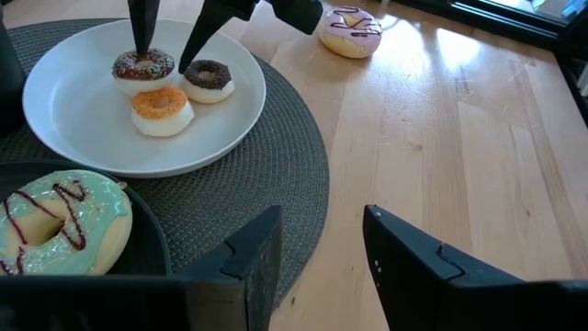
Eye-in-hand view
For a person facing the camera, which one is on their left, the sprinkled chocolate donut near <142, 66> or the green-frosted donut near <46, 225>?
the sprinkled chocolate donut
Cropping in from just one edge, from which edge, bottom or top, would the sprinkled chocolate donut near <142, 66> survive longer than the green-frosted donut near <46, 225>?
bottom
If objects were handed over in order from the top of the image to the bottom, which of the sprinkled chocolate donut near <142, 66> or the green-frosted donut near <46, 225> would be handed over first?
the sprinkled chocolate donut
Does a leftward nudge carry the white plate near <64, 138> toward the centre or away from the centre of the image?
away from the centre
